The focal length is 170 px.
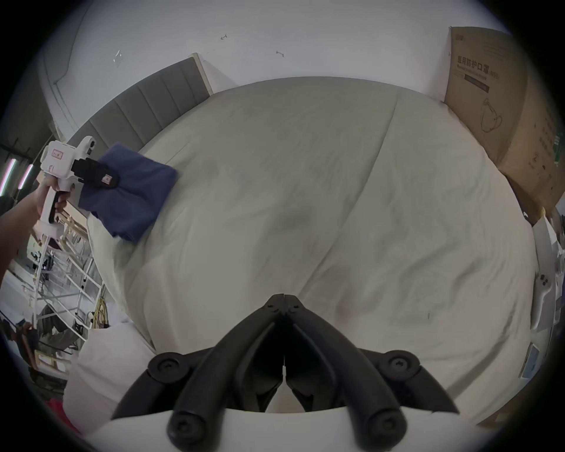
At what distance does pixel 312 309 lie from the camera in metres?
0.145

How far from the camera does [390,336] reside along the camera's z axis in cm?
11.4

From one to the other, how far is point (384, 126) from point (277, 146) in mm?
245

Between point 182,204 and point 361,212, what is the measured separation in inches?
11.00

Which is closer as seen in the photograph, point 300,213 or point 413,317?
point 413,317

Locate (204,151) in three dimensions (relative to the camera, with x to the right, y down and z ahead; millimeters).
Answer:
(-184, -179, 346)

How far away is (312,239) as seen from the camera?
0.181 metres

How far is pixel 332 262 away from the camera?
0.164 m

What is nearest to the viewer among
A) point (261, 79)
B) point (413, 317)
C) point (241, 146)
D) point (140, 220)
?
point (413, 317)

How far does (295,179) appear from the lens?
232 mm

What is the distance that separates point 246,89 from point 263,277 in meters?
0.998

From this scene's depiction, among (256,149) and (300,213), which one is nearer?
(300,213)

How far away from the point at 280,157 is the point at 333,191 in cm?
11.5

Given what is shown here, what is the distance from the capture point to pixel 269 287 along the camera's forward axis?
16.4cm

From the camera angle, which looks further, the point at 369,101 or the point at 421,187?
the point at 369,101

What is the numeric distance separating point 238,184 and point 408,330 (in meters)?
0.288

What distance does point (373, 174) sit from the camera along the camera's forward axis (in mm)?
213

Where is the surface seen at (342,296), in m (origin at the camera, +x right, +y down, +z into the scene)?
(0.058, 0.068, 0.145)

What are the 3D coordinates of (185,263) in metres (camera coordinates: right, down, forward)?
(-0.131, 0.051, 0.198)

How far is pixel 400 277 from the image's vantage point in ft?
0.459

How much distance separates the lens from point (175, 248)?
0.214 metres

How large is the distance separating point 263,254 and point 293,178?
0.389 feet

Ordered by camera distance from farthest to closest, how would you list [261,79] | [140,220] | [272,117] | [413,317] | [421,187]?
[261,79] > [272,117] > [140,220] > [421,187] > [413,317]
